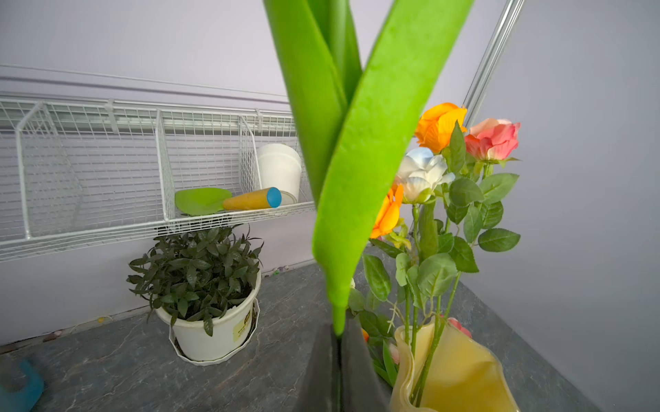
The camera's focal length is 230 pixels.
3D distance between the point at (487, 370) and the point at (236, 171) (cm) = 49.9
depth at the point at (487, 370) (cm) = 29.7
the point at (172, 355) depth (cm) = 43.0
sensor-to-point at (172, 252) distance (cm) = 35.5
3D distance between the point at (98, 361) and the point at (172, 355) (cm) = 11.4
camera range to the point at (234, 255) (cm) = 38.3
